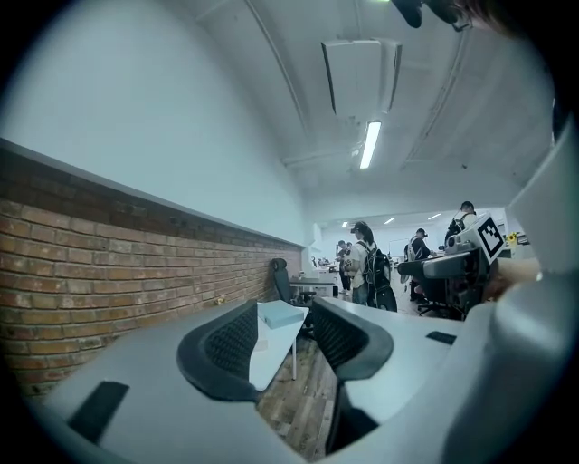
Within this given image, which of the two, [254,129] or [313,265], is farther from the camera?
[313,265]

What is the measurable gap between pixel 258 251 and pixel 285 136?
75.37 inches

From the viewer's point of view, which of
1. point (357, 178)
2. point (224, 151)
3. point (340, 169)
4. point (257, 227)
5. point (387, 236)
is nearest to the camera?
point (224, 151)

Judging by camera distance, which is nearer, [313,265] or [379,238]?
[313,265]

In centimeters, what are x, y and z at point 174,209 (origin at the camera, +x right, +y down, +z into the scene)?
(-63.2, -13.2, 65.7)

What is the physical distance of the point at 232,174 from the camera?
0.965 m

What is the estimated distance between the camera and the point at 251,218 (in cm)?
120.8

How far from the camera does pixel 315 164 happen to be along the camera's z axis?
2.708m

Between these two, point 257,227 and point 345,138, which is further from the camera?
point 345,138

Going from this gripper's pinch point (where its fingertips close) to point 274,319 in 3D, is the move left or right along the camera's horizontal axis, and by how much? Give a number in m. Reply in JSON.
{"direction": "left", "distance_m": 0.065}

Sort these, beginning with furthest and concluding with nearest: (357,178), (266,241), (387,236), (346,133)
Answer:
(387,236)
(357,178)
(346,133)
(266,241)

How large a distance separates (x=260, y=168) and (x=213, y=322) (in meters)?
1.560

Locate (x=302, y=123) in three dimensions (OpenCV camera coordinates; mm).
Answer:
(267, -1593, 1681)

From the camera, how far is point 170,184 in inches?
20.35

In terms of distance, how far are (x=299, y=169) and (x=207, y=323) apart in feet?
10.339

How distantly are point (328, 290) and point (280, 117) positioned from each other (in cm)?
271.7

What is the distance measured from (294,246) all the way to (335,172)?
199.8 cm

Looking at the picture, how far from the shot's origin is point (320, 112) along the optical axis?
1.632 m

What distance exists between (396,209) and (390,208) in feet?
0.570

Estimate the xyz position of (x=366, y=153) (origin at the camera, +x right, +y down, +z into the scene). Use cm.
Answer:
(141.6, -136.0, 195.1)

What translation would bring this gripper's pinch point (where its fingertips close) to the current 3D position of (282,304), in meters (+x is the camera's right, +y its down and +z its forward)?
(-0.020, 0.497, 0.861)

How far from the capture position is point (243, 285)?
121.7 centimetres

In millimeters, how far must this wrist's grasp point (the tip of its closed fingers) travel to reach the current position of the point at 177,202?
719

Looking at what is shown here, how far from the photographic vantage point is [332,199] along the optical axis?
3468 mm

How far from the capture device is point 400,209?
2827 mm

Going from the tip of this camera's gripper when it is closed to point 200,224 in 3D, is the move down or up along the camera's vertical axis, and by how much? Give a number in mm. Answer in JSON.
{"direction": "up", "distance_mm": 110}

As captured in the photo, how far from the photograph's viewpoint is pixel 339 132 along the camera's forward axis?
6.434 feet
